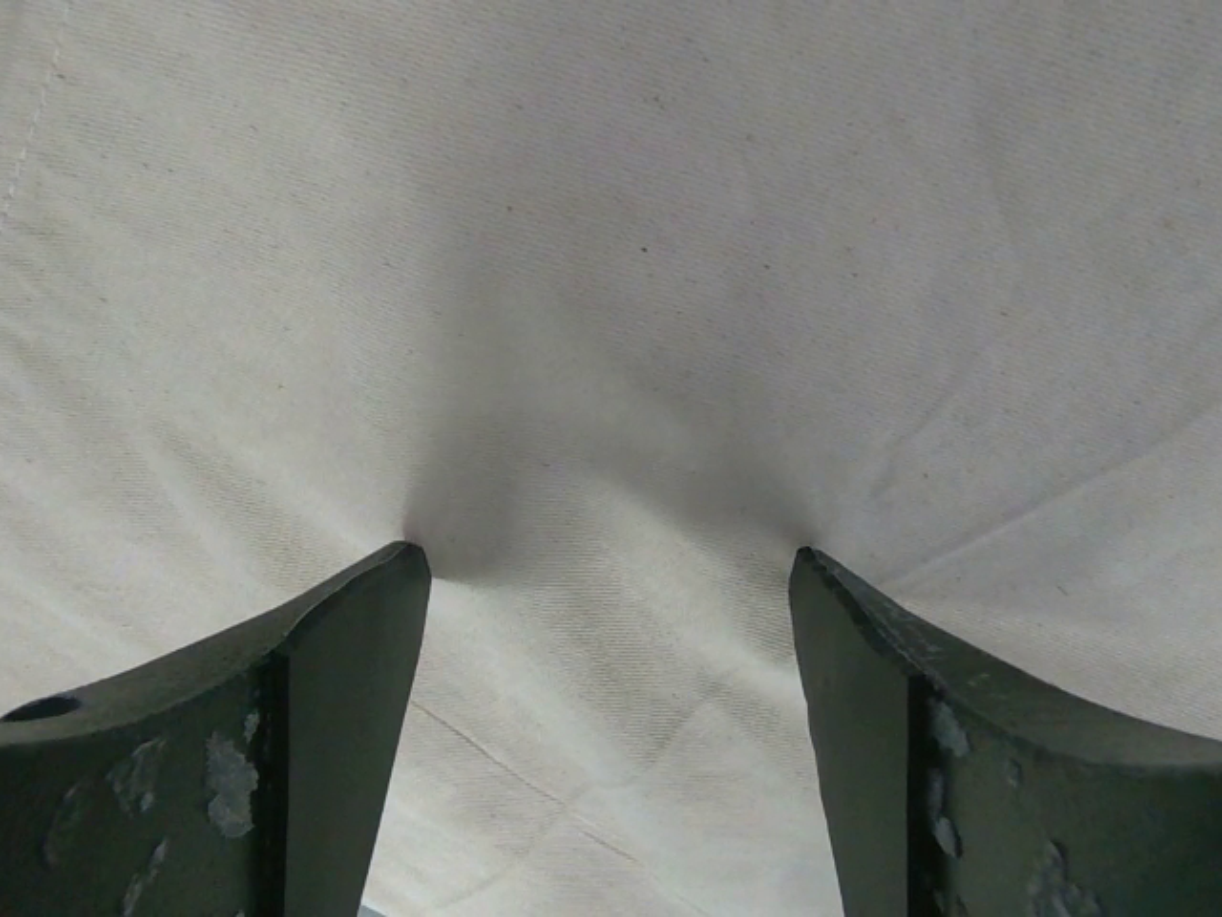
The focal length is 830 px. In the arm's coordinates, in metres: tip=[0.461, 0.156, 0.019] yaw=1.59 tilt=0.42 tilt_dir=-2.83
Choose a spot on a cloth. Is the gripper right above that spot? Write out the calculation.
Cloth: pixel (604, 295)
Spot straight below the gripper: (606, 557)
Gap right in the image ≈ 0.001 m
Gap up in the image ≈ 0.050 m
Image right, in the arm's axes = (cos(yaw), sin(yaw)) = (cos(1.59), sin(1.59)) = (-0.019, 1.000)
Image up, in the arm's axes = (-sin(yaw), cos(yaw)) = (-1.000, -0.019)
Move = gap right × image right + gap up × image up = 0.001 × (-0.019, 1.000) + 0.050 × (-1.000, -0.019) = (-0.050, 0.000) m
New position = tip + move = (0.461, 0.156) + (-0.050, 0.000) = (0.411, 0.156) m
Distance to move = √((-0.050)² + 0.000²) = 0.050 m
Lined up (within 0.02 m)? 0.050 ≥ 0.02, so no
